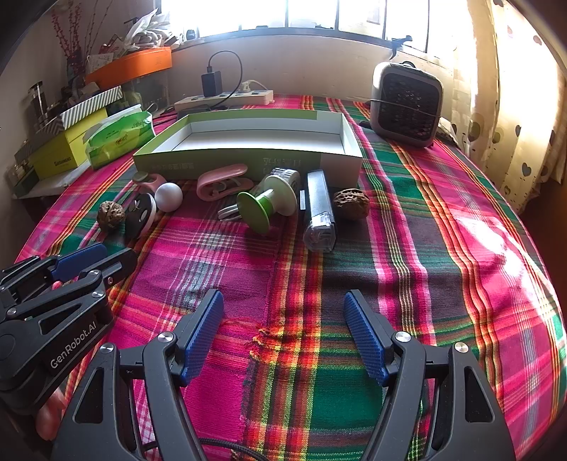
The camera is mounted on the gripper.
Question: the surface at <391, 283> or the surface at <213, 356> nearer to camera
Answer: The surface at <213, 356>

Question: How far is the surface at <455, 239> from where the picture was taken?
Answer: About 6.1 in

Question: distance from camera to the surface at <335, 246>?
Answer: About 6.0 in

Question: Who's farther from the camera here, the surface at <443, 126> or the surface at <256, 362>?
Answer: The surface at <443, 126>

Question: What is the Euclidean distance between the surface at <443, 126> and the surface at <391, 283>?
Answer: About 17.7 in

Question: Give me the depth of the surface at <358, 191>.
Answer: About 6.3 in

